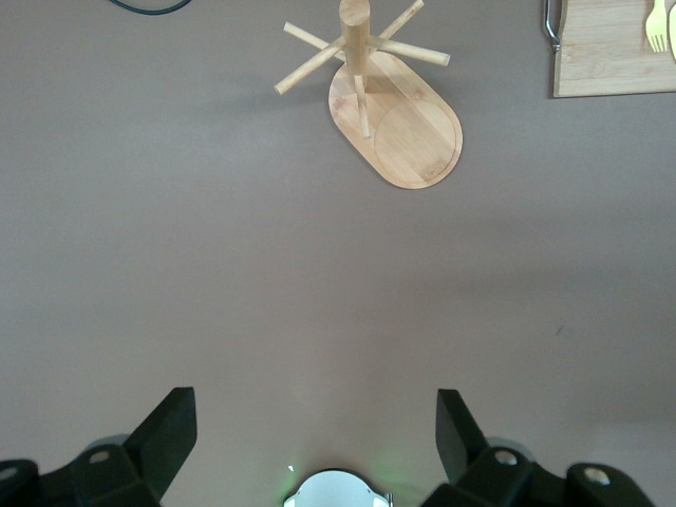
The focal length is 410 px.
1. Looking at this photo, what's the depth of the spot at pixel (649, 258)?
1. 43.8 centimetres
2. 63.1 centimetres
2
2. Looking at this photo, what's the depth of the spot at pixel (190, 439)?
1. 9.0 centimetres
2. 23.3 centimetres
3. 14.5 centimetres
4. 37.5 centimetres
3
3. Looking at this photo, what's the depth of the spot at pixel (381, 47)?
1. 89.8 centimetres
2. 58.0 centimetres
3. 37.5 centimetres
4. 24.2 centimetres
3
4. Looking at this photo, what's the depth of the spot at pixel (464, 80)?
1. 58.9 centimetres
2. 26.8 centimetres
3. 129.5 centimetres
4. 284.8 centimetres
1
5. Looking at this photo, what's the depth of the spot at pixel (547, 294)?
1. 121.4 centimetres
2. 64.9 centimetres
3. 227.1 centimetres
2
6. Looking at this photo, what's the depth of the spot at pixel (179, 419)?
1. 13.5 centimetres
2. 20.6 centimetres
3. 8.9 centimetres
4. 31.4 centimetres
1
